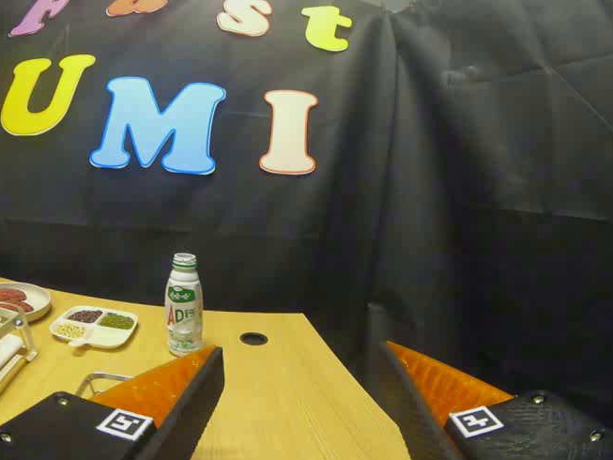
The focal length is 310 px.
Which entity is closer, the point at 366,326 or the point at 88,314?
the point at 88,314

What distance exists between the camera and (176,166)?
75.9 centimetres

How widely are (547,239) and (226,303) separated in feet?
2.68

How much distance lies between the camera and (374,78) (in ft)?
3.12

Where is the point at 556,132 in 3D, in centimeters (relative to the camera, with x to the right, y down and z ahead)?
(53.2, -23.6, 45.9)

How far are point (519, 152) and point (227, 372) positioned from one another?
756mm

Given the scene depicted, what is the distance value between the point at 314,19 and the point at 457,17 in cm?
51.7

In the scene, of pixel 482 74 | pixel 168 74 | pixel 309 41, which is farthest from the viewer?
pixel 309 41

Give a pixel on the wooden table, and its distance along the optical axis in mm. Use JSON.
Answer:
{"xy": [279, 434], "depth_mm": 277}

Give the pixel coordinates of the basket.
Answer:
(102, 380)

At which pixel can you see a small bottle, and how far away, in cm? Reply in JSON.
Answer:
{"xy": [183, 306], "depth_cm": 43.3}

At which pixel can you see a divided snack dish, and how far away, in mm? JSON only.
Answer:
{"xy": [95, 326], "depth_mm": 438}

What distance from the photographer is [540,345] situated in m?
0.43

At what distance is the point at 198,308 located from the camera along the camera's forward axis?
0.46 metres

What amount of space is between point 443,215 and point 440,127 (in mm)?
292

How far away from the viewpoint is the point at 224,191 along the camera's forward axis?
81.9cm

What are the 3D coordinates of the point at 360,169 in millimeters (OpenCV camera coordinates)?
(171, -221, 954)

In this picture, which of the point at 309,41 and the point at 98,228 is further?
the point at 309,41

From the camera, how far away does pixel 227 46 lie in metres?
0.78

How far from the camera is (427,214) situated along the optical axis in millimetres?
783

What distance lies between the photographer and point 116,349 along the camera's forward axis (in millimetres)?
403
